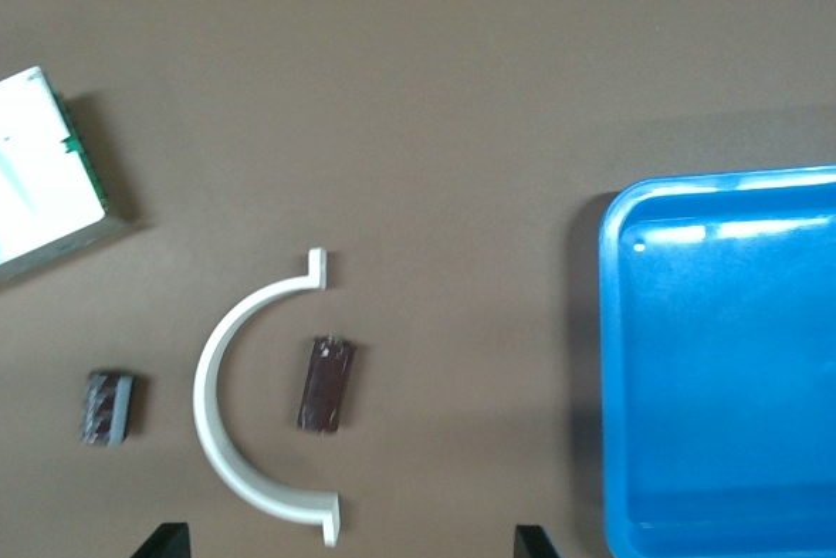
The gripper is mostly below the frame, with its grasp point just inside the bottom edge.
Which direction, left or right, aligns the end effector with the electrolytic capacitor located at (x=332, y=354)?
left
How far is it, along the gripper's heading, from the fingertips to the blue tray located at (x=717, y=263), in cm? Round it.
22
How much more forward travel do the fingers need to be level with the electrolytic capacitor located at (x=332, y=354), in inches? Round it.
8
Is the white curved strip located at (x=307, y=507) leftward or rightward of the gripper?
left
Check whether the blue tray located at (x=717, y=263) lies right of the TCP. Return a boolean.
True
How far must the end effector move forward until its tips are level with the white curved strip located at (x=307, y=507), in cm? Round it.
21
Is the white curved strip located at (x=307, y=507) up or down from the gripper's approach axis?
down
